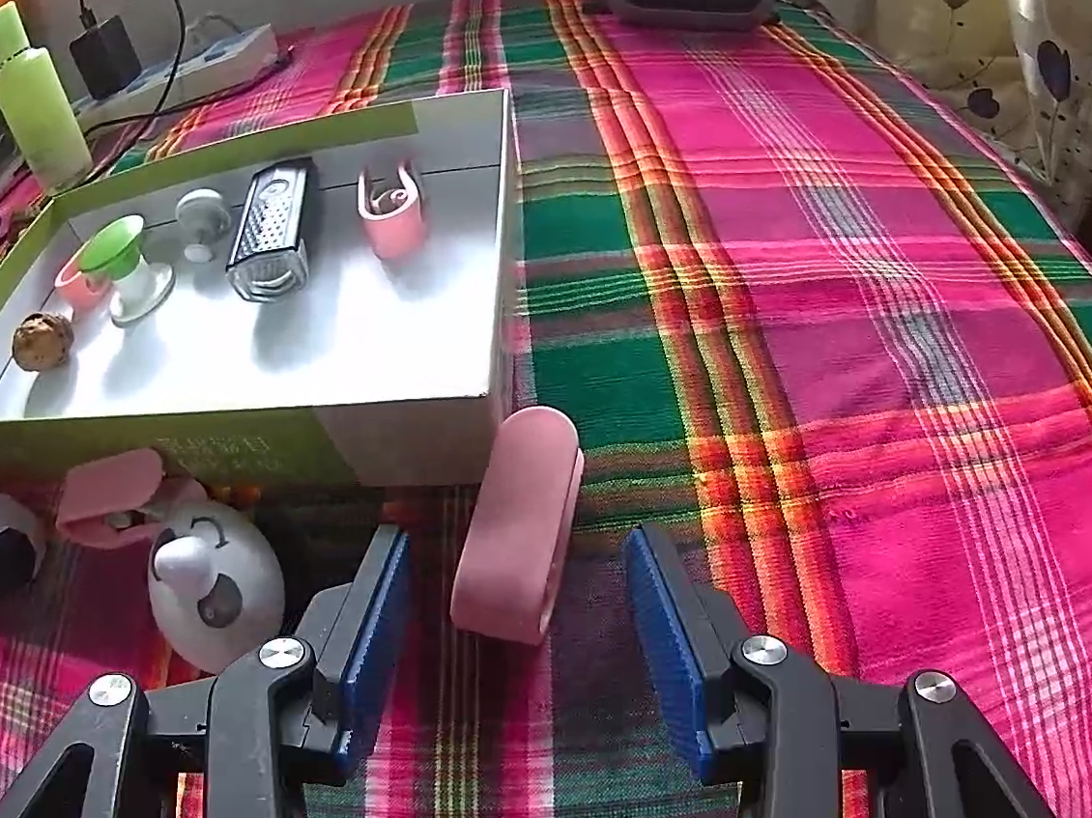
<question>Can you confirm whether the pink clip at pixel (522,519) is narrower than 30 mm?</question>
<answer>Yes.</answer>
<question>The pink clip at pixel (522,519) stays put; to reach it, must the box at pixel (372,375) move farther from the camera or closer to it?</question>
<answer>closer</answer>
<question>Is the pink clip at pixel (522,519) down or up from the box at pixel (372,375) as it appears in the image?</question>
<answer>down</answer>
